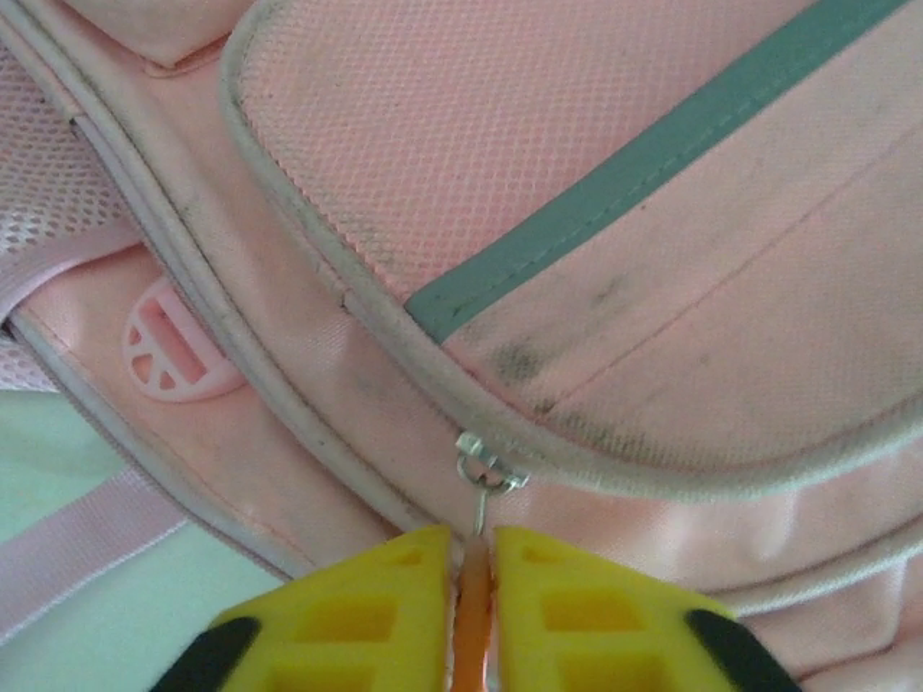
Give the lateral move that would center the gripper on the pink strap at pixel x=123, y=518. (in inches) A rough figure will do.
Answer: left: 4
How far forward, along the gripper's axis, is the pink strap at pixel x=123, y=518 from the tips of the jaws, in inches? A rough figure will do. Leave out the unit.
Answer: 2
